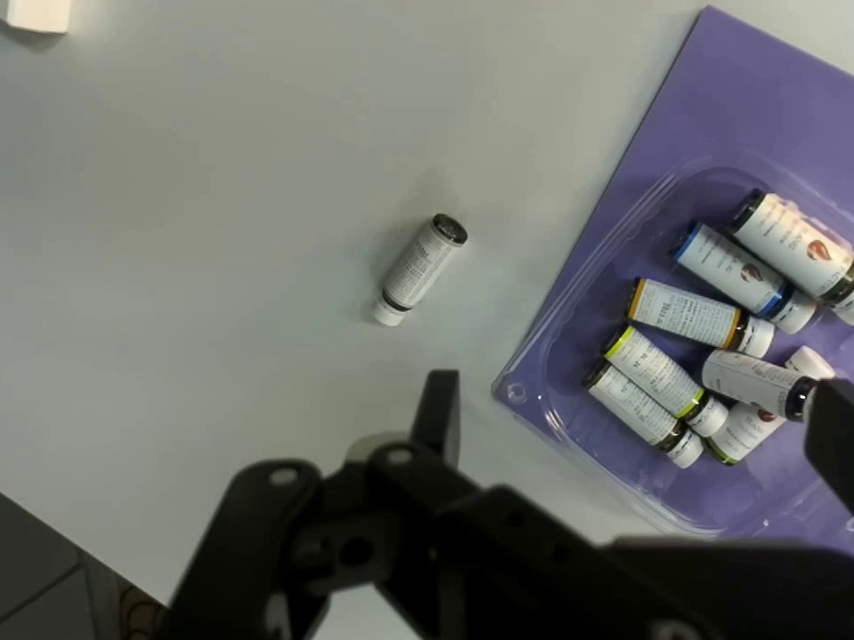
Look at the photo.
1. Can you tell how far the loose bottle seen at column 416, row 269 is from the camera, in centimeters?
Roughly 39.3 cm
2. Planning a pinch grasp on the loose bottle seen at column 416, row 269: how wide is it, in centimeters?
Roughly 2.8 cm
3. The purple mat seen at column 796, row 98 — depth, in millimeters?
Roughly 327 mm
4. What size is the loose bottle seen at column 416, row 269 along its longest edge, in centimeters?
Roughly 8.2 cm
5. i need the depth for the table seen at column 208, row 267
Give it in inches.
Roughly 18.4 in
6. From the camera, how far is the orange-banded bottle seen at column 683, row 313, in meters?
Roughly 0.352 m
